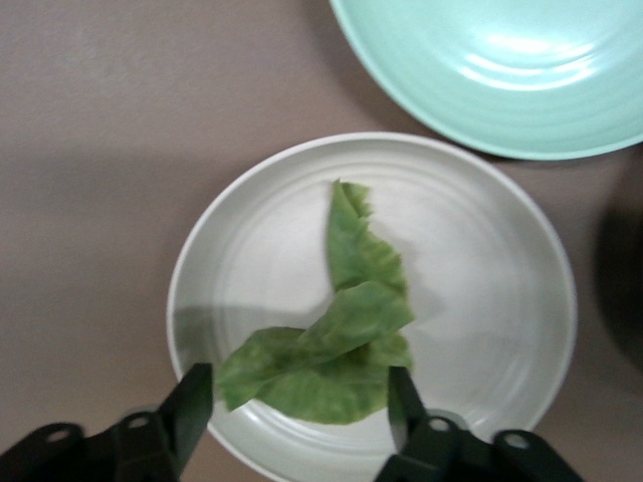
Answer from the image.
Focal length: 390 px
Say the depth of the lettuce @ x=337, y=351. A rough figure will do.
The lettuce @ x=337, y=351 sits about 18 cm away.
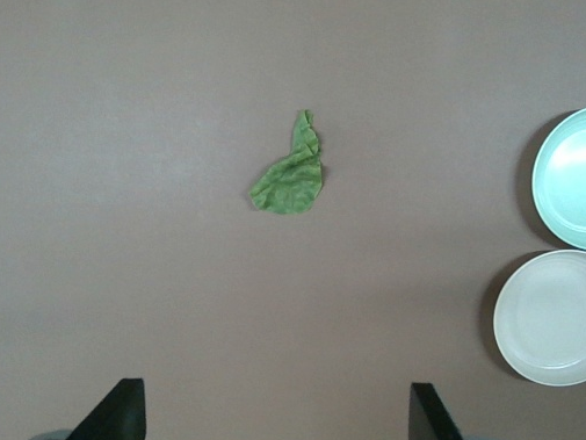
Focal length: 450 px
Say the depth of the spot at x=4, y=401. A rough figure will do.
The spot at x=4, y=401 sits about 67 cm away.
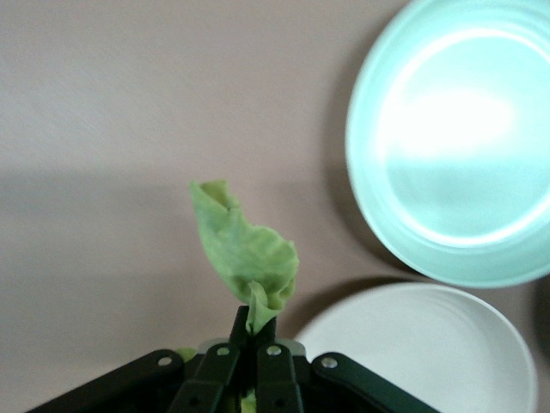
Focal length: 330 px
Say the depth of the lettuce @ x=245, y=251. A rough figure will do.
The lettuce @ x=245, y=251 sits about 15 cm away.
